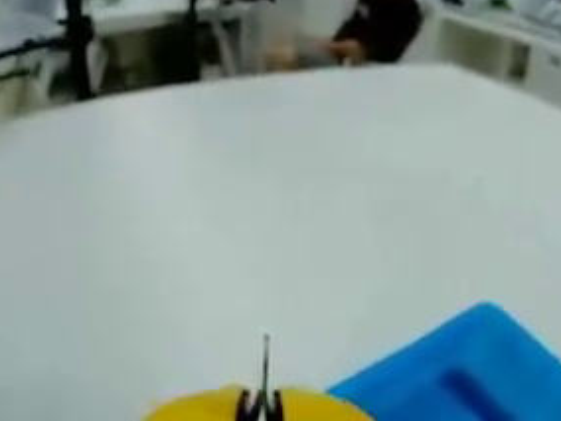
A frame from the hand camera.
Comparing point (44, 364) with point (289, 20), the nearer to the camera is point (44, 364).
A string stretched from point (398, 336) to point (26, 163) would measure 45.1 cm.
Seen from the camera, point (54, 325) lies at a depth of 25.0 cm.
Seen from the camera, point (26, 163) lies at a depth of 44.4 cm.
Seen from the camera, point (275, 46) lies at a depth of 204.5 cm.
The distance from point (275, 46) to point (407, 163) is 175.1 cm.
